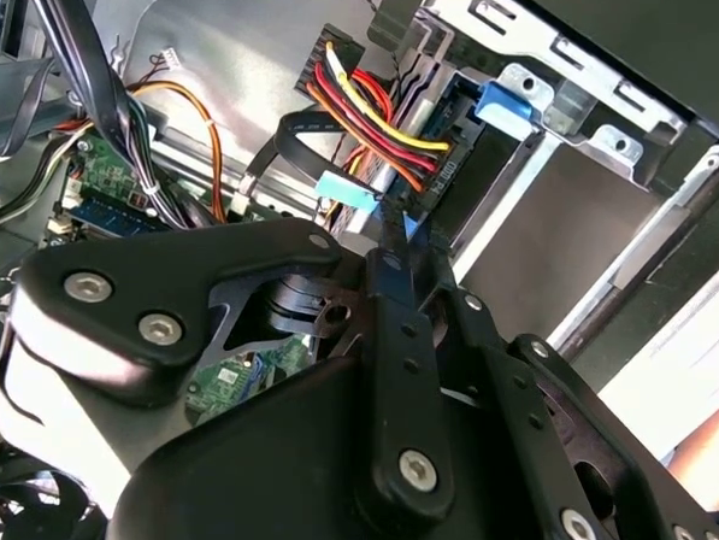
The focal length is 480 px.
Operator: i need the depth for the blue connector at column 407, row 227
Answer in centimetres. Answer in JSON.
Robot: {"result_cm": 14.9}
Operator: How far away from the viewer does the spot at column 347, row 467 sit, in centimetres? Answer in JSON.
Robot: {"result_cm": 6.8}
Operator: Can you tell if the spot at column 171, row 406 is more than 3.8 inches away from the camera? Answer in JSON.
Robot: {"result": false}
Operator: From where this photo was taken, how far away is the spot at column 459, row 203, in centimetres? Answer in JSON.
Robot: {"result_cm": 15.9}
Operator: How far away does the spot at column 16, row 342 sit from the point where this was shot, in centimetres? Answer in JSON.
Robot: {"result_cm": 7.3}
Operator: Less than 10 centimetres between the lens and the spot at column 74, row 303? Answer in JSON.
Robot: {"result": true}
